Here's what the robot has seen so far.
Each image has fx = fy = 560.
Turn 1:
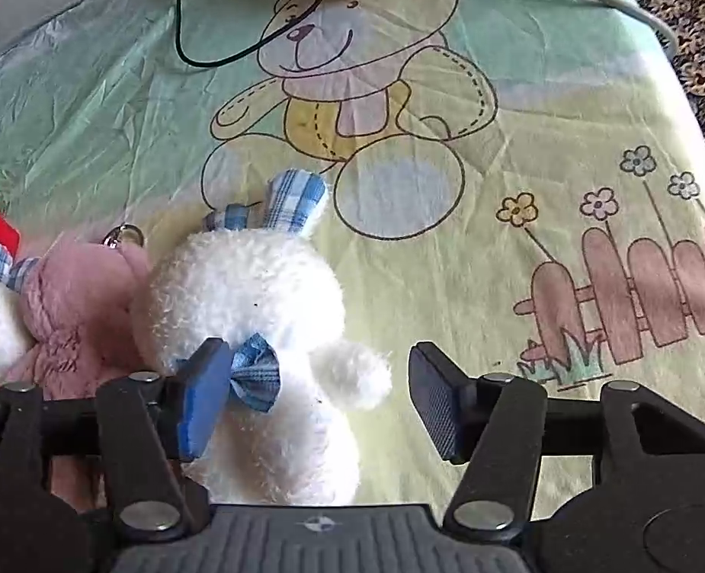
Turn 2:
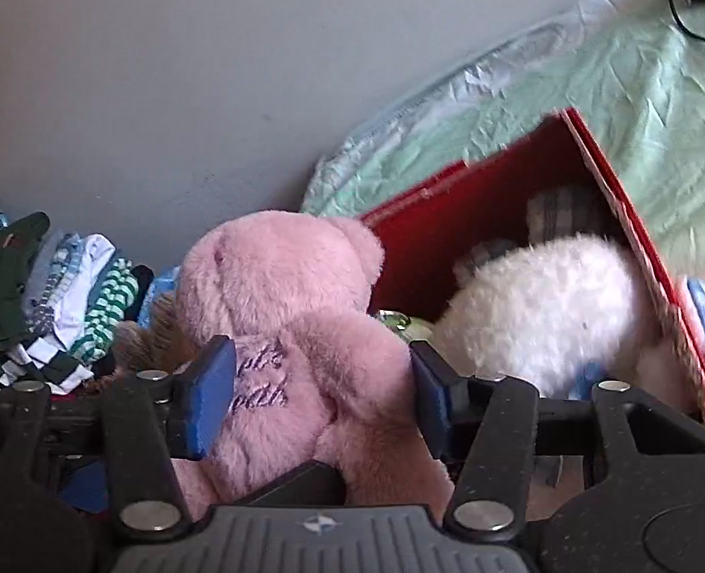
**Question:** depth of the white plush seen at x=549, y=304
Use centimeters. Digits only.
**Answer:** 14.8

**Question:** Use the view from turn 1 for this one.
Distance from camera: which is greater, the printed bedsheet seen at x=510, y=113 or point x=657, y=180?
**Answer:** printed bedsheet seen at x=510, y=113

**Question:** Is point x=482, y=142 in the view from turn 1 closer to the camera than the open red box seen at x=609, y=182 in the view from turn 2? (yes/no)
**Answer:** no

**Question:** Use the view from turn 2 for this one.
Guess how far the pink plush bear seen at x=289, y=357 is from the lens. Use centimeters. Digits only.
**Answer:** 12.8

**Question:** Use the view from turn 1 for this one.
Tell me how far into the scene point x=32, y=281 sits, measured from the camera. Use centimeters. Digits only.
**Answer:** 23.9

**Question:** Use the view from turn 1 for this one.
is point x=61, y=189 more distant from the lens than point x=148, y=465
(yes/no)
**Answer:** yes

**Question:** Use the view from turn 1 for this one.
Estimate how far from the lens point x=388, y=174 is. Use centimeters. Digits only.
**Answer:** 27.0

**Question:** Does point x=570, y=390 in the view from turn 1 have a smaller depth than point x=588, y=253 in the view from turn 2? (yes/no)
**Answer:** no

